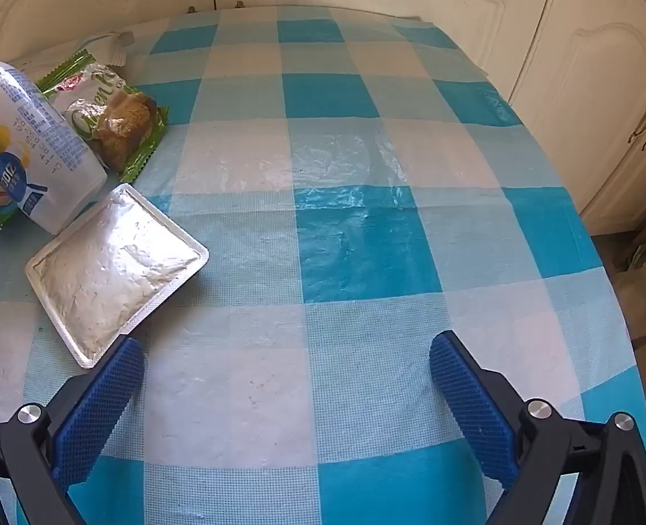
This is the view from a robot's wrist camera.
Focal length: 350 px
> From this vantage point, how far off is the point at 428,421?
about 10.5 cm
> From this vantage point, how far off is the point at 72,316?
about 10.3 cm
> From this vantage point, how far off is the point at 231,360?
about 11.2 cm
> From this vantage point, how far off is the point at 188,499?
about 8.7 cm
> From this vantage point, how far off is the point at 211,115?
about 17.2 cm
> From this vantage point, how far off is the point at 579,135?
about 49.7 cm
